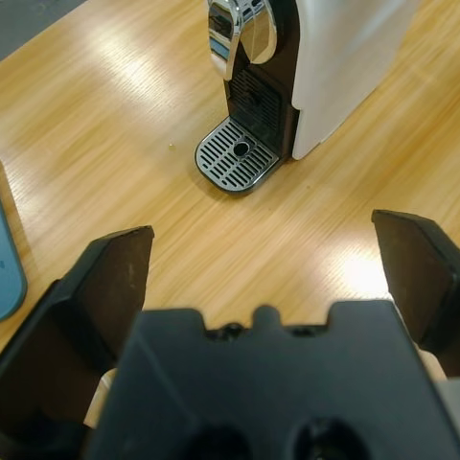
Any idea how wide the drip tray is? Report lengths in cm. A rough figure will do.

Approximately 8 centimetres

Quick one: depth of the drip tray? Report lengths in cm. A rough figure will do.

Approximately 33 centimetres

